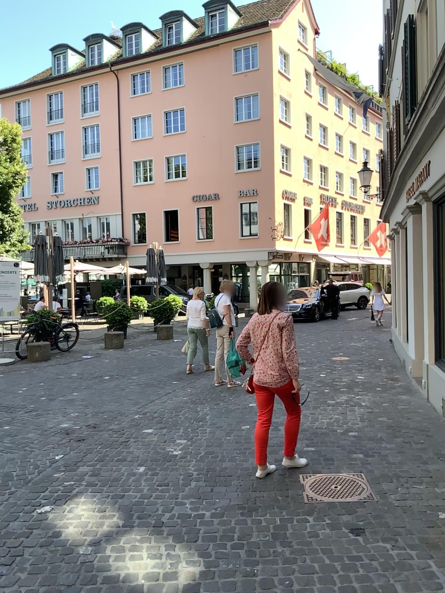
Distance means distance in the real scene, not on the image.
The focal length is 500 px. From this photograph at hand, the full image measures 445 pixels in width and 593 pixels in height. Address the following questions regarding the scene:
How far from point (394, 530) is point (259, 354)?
159 centimetres

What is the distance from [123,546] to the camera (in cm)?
302

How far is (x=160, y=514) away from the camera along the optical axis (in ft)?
11.3

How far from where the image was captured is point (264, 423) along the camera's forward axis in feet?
13.6

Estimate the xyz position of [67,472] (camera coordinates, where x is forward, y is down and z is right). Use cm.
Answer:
(425, 153, -134)

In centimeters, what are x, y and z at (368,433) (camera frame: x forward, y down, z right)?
(494, 138, 145)

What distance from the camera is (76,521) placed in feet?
11.1

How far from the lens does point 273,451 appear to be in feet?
14.9

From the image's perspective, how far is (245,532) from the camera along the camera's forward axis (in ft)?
10.2

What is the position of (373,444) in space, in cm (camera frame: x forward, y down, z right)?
(462, 140, 140)

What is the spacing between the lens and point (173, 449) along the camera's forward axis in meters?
4.76

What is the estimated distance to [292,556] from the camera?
2.81m

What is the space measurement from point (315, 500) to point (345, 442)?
129cm

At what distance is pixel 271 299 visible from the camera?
415cm
